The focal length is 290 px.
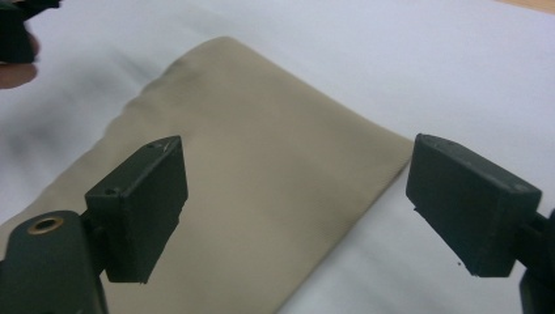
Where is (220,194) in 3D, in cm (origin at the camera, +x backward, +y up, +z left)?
(-17.9, -2.4, 3.5)

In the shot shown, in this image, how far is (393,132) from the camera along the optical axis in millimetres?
181

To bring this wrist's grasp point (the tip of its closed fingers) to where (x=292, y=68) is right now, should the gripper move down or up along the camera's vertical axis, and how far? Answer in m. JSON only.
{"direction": "up", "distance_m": 0.078}

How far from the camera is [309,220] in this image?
161mm

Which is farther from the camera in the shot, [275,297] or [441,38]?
[441,38]

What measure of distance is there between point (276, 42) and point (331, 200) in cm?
15.7

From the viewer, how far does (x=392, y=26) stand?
23.7 centimetres

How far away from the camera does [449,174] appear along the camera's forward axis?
0.078 metres

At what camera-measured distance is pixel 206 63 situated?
0.827ft

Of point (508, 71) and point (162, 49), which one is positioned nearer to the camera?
point (508, 71)

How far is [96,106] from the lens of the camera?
0.251m

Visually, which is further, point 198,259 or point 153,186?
point 198,259

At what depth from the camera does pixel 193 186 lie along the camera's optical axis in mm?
185

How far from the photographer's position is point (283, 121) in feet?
0.658

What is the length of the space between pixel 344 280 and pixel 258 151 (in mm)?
94

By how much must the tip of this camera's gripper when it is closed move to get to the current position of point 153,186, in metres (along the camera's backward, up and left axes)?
(0.036, -0.001, 0.042)

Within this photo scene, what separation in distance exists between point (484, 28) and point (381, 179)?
0.158m

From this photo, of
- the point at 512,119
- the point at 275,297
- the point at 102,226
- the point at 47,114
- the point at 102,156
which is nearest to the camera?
the point at 102,226

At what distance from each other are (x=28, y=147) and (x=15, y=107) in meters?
0.067

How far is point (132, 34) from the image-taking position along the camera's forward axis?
0.305m

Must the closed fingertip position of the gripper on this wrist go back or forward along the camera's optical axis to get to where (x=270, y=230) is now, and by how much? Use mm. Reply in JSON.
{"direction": "forward", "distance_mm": 50}

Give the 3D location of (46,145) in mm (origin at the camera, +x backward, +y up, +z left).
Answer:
(-236, 9, 193)

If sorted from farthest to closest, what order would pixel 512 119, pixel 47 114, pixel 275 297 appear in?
1. pixel 47 114
2. pixel 512 119
3. pixel 275 297

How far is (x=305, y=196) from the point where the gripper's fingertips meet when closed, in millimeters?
60

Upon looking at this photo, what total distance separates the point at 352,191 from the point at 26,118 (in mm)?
297

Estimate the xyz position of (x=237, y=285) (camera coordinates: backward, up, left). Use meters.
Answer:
(-0.150, -0.068, 0.021)

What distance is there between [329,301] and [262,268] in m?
0.038
